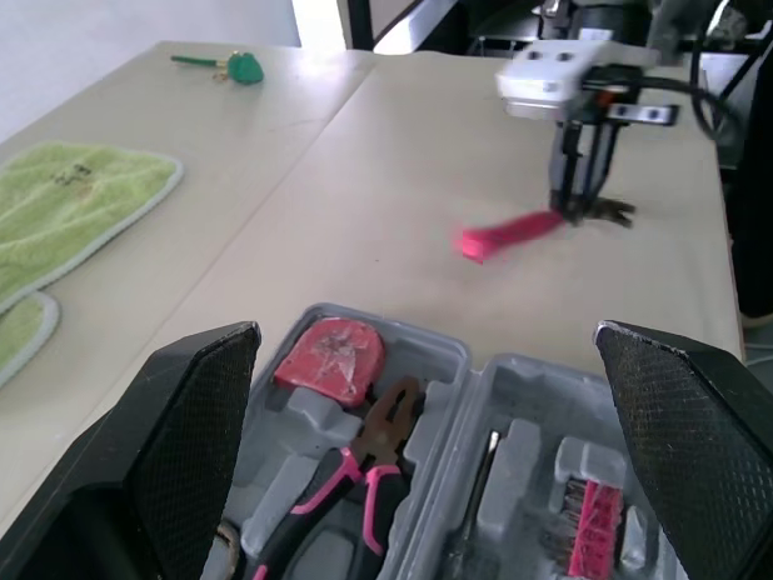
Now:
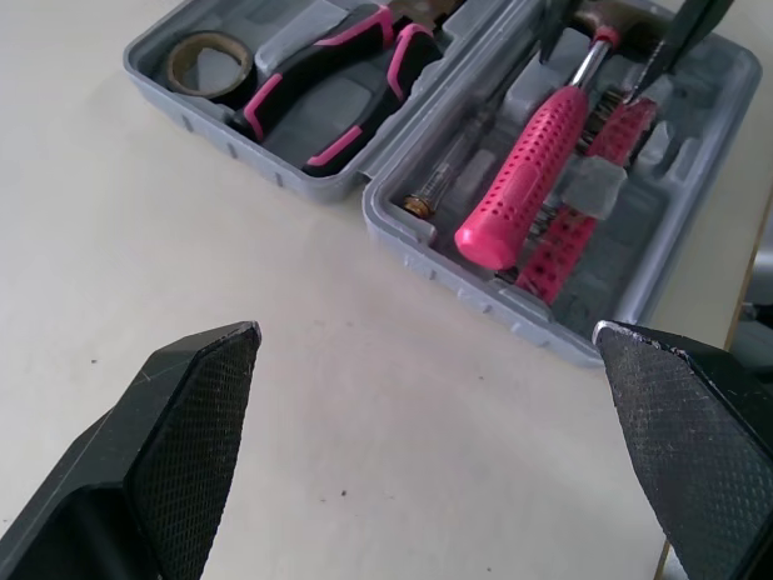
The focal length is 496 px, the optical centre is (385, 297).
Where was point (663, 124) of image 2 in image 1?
[632, 511]
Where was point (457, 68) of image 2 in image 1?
[425, 505]
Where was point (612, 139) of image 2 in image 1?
[589, 549]
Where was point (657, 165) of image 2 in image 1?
[642, 568]
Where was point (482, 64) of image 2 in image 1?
[446, 498]
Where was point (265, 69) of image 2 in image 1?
[252, 555]
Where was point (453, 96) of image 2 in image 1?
[427, 549]
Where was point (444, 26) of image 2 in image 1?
[405, 454]
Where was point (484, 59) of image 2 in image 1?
[448, 491]
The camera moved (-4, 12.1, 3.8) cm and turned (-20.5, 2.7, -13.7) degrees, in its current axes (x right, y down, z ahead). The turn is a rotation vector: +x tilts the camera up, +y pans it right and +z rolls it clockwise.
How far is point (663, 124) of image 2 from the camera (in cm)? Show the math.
Match in image 1: (632, 511)
Lens distortion: small
Corrected for the turn = (632, 511) rotated by (20.5, -2.7, 13.7) degrees = (551, 364)
Shift in y = 364 - 124 = 240 px
Pixels from centre = 364 - 297 = 67 px
Depth = (focal length × move down - pixels from centre × move ahead) / shift = (496 × 12.1 - 67 × 3.8) / 240 = (6001.6 - 254.6) / 240 = 5747 / 240 = 23.9 cm
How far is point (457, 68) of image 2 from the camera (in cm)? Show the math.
Match in image 1: (425, 505)
Lens distortion: small
Corrected for the turn = (425, 505) rotated by (20.5, -2.7, 13.7) degrees = (373, 318)
Shift in y = 318 - 68 = 250 px
Pixels from centre = 318 - 297 = 21 px
Depth = (focal length × move down - pixels from centre × move ahead) / shift = (496 × 12.1 - 21 × 3.8) / 250 = (6001.6 - 79.8) / 250 = 5921.8 / 250 = 23.7 cm
